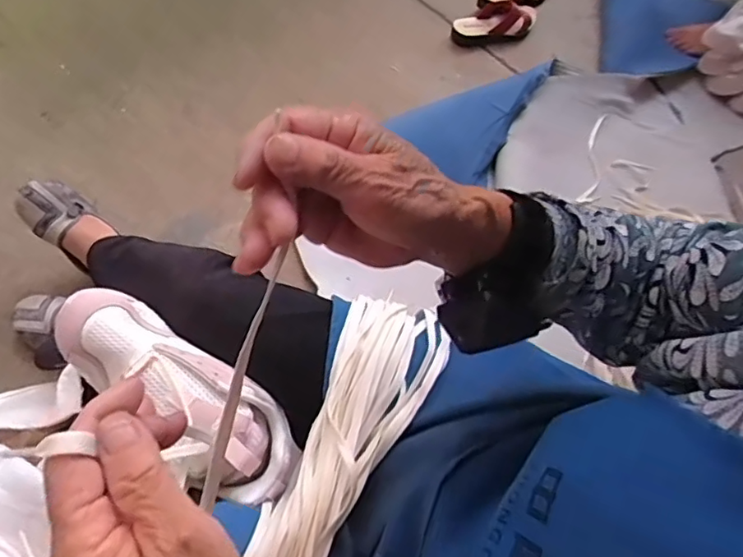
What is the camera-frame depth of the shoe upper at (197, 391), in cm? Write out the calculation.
Edge pixels: (77, 291), (280, 494)
Physical size parallel to the image plane ≈ 24.7 cm
Size in pixels = √((280 - 77)² + (494 - 291)²) = 287 px
Focal length ≈ 550 px
Distance from the camera = focal length · physical size / size in pixels = 550 · 24.7 / 287 = 47.3 cm
